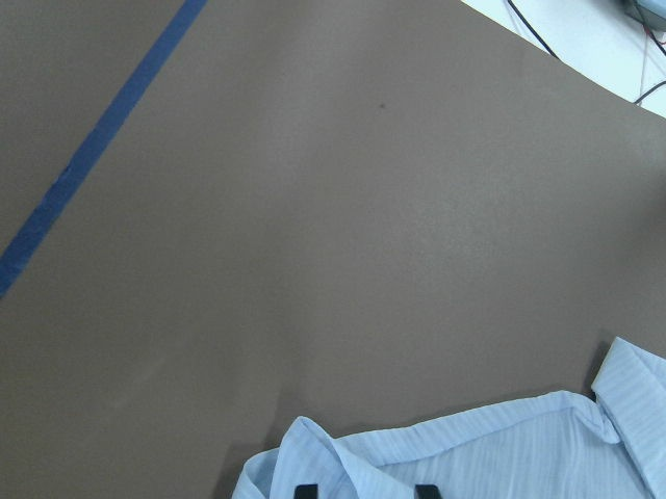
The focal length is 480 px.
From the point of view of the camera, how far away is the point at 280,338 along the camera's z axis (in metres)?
0.227

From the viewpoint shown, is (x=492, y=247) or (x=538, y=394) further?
(x=492, y=247)

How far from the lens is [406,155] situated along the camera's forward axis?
0.283m

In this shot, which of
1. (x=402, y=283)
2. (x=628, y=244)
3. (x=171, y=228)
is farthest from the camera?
(x=628, y=244)

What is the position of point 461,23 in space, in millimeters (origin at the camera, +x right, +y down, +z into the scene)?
(88, -158, 333)

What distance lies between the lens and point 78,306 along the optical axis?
204 mm

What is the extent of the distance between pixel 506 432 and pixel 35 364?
0.721ft

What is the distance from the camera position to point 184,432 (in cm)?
20.2

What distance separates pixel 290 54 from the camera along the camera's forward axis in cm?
27.9

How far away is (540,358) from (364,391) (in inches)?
4.22

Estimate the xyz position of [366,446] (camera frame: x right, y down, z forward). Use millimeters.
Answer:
(15, 89, 223)

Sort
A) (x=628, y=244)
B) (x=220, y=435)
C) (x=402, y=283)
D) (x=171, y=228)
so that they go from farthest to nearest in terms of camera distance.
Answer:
1. (x=628, y=244)
2. (x=402, y=283)
3. (x=171, y=228)
4. (x=220, y=435)

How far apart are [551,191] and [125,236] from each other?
0.253 metres

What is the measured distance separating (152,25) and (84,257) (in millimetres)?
132

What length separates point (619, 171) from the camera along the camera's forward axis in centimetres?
33.8

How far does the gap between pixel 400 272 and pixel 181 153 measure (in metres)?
0.127

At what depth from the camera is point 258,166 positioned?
251mm

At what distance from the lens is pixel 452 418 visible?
24.1 centimetres

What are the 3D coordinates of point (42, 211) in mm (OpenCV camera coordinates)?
(-127, -18, 211)

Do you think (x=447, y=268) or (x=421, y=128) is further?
(x=421, y=128)

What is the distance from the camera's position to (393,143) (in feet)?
0.928

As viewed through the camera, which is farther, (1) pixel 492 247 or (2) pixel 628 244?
(2) pixel 628 244

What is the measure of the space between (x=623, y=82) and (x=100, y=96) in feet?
1.795
